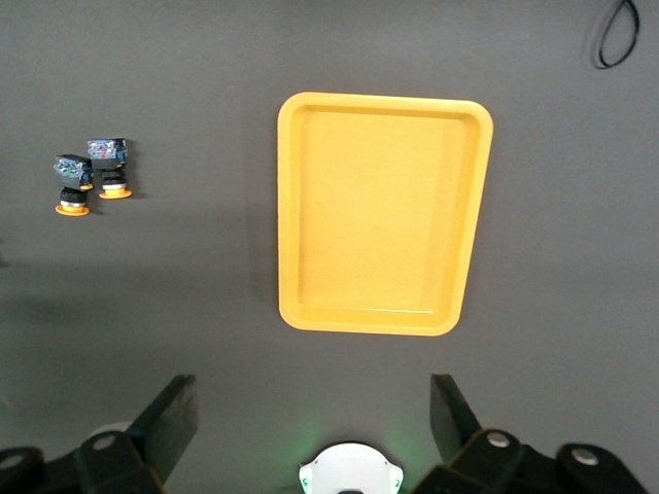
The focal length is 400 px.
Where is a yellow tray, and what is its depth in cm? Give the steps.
Location: (381, 180)
Endpoints: (374, 333), (387, 97)
Apparent span = √((387 − 374)² + (333 − 97)²) = 236 px
Physical span ≈ 33.4 cm
Depth = focal length × physical span / apparent span = 400 × 33.4 / 236 = 56.6 cm
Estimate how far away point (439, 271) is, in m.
0.59
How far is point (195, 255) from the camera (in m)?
0.59
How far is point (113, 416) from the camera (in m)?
0.71
